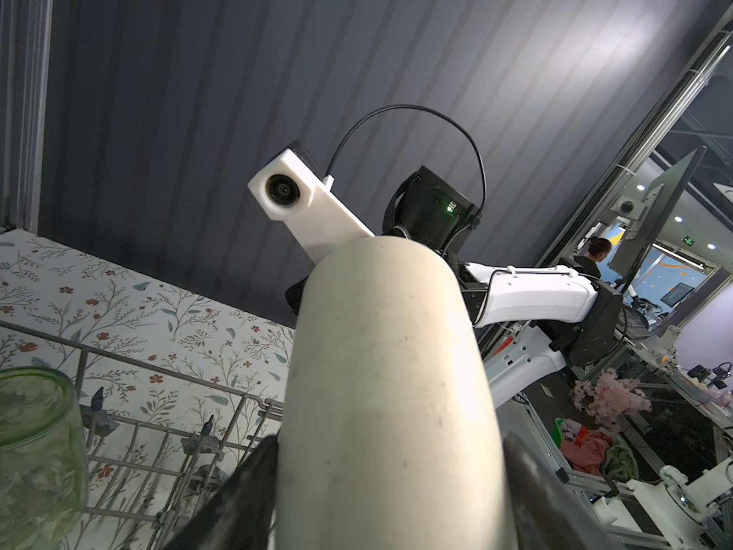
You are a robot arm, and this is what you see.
Q: From the camera, how far is the point at (77, 524)?
A: 300 mm.
Q: How far from the point at (629, 127) is the point at (77, 524)?
A: 995 mm.
Q: Verify: the point at (85, 60) has smaller depth from the camera than the point at (629, 127). (Y/N)
A: Y.
Q: Next: the point at (498, 35) or the point at (517, 362), which is closer to the camera?
A: The point at (517, 362).
